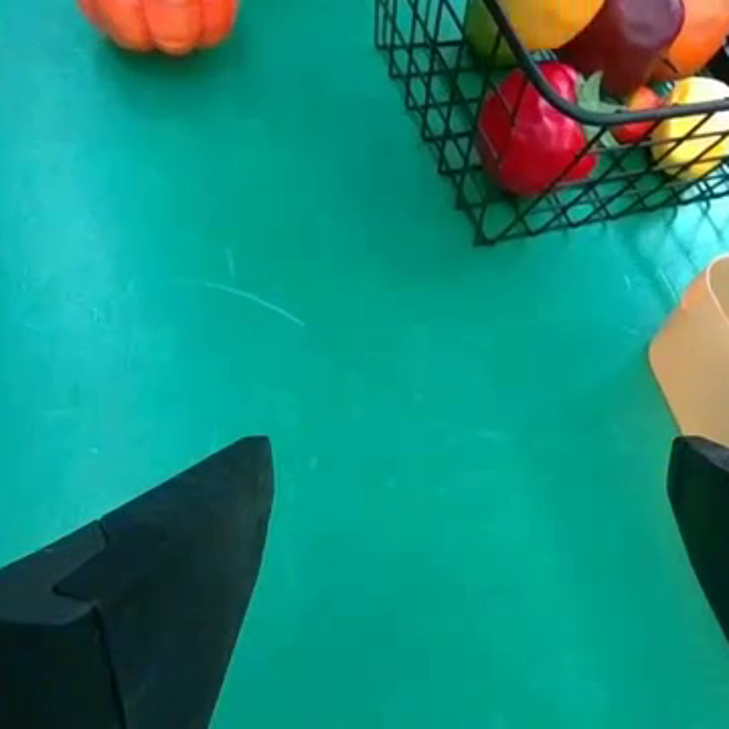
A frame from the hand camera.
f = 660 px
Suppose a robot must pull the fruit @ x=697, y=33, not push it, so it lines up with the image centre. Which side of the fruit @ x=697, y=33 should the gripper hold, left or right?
left
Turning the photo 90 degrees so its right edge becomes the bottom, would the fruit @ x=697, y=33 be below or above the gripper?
below
